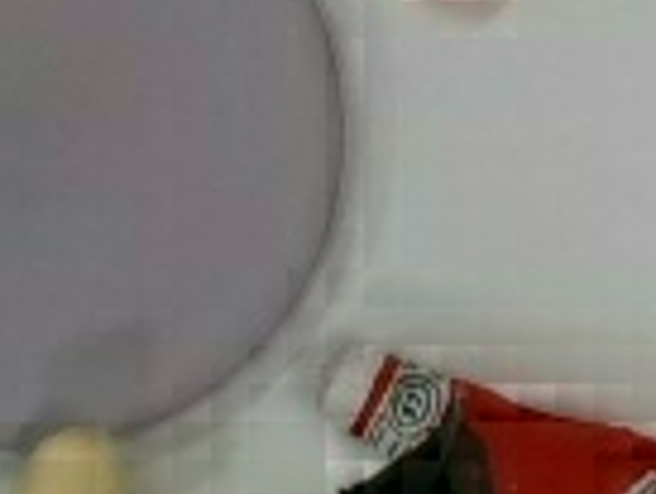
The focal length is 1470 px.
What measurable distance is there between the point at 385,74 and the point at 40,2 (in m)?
0.14

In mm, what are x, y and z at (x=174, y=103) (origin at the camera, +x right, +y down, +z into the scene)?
(-60, -56, 581)

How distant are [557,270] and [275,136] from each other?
0.12m

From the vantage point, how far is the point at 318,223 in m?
0.58

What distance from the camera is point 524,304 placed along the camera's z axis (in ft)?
1.90

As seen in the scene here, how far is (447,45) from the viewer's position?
0.58m

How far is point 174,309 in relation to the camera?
1.911 ft

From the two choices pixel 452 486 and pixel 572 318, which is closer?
pixel 452 486

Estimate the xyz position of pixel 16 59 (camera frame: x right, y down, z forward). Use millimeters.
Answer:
(-121, -73, 582)

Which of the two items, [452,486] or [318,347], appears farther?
[318,347]

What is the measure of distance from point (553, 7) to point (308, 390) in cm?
17.9

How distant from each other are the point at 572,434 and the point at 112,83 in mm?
222

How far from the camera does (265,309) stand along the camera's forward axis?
1.902 ft

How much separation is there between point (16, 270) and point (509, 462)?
8.08 inches

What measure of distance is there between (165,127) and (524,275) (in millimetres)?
152

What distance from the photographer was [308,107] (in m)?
0.58

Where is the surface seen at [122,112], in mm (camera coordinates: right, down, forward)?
(-80, -53, 582)

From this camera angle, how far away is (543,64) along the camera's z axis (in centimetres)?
57.5

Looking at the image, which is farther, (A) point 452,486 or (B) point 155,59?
(B) point 155,59

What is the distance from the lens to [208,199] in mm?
581

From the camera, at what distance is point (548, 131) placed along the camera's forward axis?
57.6 cm
